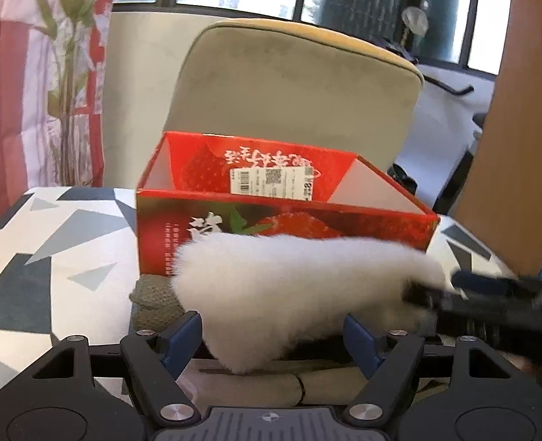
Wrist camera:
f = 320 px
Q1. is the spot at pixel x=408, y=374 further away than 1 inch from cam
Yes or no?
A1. yes

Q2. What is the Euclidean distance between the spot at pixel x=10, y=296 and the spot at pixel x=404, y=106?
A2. around 26 inches

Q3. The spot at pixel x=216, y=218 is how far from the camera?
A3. around 11 inches

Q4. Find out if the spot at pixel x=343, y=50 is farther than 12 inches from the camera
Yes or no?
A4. yes

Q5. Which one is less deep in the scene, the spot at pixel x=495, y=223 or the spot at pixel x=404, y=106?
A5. the spot at pixel x=404, y=106

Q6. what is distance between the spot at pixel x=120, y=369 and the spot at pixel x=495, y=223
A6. around 32 inches

